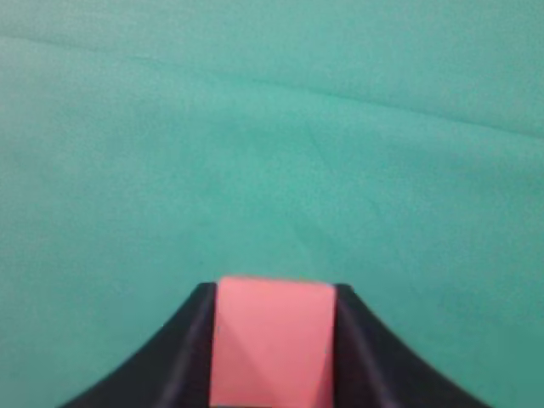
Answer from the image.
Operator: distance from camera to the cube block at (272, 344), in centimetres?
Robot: 10.0
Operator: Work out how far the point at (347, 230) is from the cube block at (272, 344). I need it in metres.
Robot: 0.058
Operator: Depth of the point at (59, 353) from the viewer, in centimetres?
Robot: 14.0
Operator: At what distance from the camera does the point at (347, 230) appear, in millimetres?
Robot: 146
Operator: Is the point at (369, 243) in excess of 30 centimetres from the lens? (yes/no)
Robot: no
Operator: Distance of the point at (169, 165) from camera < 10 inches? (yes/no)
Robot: yes
